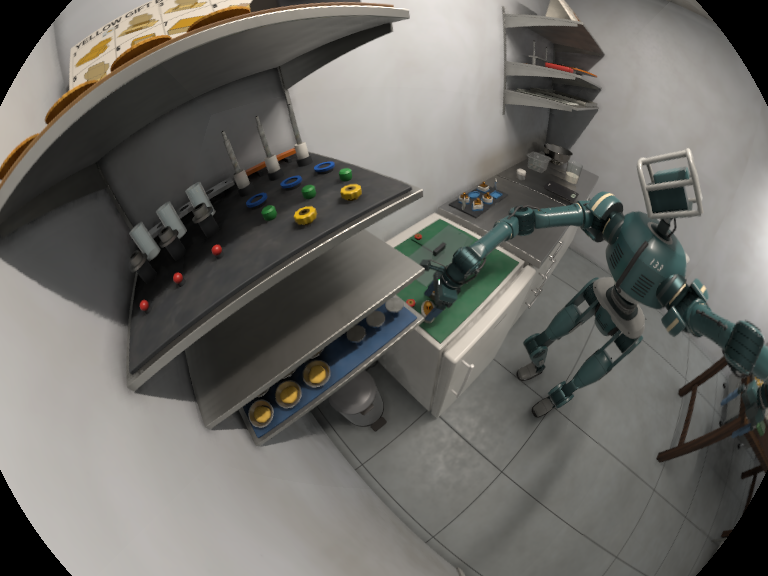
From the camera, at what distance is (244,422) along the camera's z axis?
0.504 metres

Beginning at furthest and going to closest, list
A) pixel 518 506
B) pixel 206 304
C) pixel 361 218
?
pixel 518 506, pixel 361 218, pixel 206 304

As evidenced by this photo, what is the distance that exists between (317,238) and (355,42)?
32.1cm

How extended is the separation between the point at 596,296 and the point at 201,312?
119.9 centimetres

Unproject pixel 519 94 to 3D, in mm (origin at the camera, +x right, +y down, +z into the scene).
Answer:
(741, -1058, 977)

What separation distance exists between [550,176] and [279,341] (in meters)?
1.899

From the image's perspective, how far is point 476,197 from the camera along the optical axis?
4.048 feet

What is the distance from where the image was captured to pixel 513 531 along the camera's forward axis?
0.808 metres

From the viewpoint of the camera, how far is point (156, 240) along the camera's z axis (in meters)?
0.416

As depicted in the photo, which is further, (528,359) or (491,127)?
(528,359)

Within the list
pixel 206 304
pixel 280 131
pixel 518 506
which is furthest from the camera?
pixel 518 506

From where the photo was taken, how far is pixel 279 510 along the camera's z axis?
0.324 metres

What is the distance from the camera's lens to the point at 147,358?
21.8cm

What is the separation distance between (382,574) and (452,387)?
74.8cm

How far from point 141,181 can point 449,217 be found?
4.044ft

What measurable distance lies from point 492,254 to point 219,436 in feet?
3.499

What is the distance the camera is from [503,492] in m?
0.986

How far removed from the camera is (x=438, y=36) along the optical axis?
2.073 feet

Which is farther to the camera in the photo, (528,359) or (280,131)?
(528,359)

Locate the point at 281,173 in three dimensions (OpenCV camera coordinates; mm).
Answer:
(-223, -250, 489)

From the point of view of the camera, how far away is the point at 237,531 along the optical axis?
19.1 centimetres

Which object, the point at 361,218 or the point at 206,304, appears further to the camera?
the point at 361,218

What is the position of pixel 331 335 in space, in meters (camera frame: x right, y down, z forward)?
(-0.093, 0.084, 0.440)
